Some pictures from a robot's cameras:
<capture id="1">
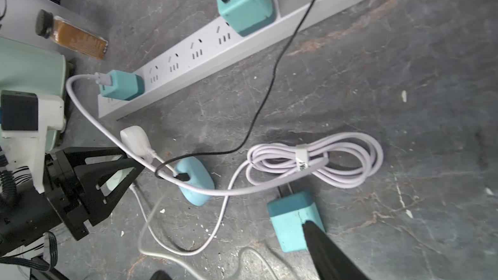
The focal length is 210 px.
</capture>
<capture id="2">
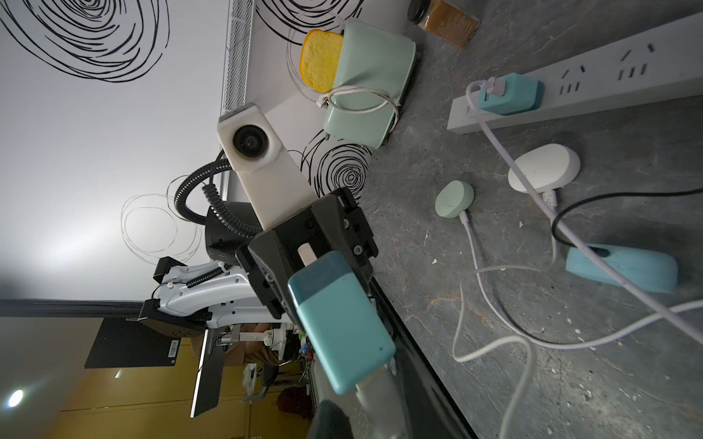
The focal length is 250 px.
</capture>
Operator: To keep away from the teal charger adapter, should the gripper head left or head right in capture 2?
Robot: left
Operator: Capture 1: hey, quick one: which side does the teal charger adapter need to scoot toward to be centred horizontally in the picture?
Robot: right
